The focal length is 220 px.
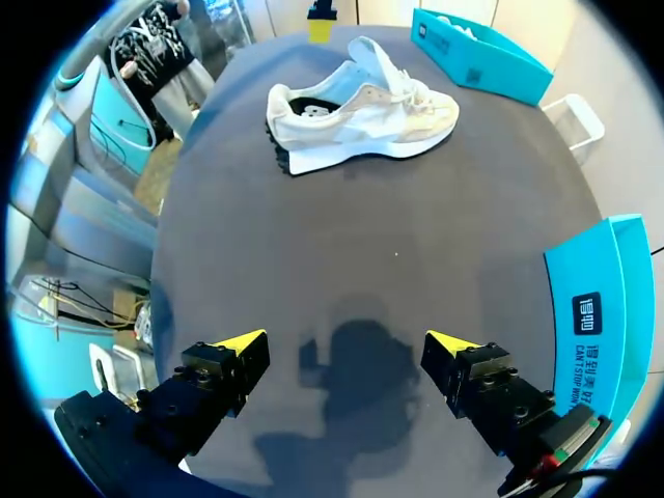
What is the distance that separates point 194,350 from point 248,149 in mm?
349

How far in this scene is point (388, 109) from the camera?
0.217 metres

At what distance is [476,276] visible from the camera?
9.32 inches

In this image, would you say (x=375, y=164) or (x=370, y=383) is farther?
(x=375, y=164)

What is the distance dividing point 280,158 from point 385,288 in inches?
8.74

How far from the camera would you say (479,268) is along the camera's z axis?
23.9cm

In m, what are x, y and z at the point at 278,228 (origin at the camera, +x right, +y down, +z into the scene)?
(-0.088, -0.034, 0.270)

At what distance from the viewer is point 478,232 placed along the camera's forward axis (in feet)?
0.824

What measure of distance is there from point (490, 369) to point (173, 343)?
375 mm

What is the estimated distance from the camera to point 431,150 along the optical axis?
11.40 inches

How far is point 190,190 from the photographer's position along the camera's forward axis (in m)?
0.305

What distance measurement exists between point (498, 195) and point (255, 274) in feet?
1.187

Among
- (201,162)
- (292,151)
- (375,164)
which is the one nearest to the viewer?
(292,151)

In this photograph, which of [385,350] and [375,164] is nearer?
[385,350]

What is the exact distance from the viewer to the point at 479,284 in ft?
0.767

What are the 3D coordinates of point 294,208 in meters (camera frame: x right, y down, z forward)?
(-0.069, -0.062, 0.276)

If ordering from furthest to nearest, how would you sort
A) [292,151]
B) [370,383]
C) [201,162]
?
[201,162] > [292,151] > [370,383]

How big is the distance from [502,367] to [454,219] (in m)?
0.227

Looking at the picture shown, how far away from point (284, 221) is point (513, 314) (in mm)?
327

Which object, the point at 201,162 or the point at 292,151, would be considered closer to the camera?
the point at 292,151

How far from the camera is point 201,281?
0.258m

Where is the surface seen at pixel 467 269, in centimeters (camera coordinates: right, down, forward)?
(14.9, 1.7, 24.0)

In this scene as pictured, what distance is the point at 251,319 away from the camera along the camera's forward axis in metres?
0.241
